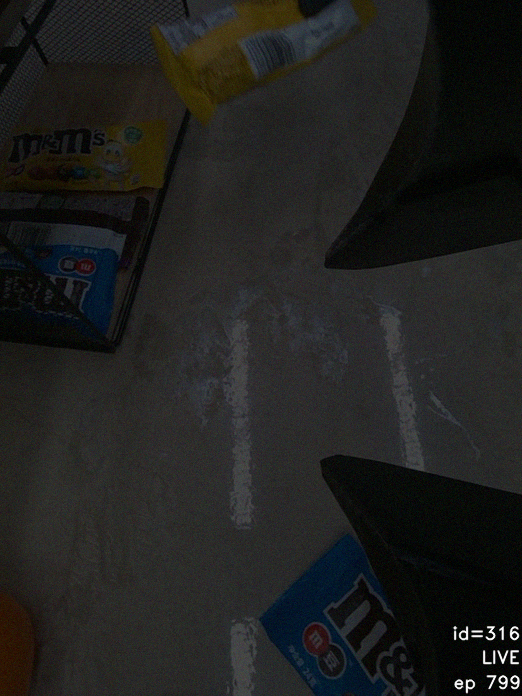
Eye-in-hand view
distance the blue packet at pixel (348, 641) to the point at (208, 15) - 337 millimetres
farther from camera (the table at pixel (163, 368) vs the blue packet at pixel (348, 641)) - The table
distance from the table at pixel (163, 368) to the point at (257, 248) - 114 millimetres
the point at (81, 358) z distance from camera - 293 millimetres
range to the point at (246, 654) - 216 millimetres
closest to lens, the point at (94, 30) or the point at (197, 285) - The point at (197, 285)
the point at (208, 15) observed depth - 234 millimetres
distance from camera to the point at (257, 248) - 321 millimetres
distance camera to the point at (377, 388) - 270 millimetres
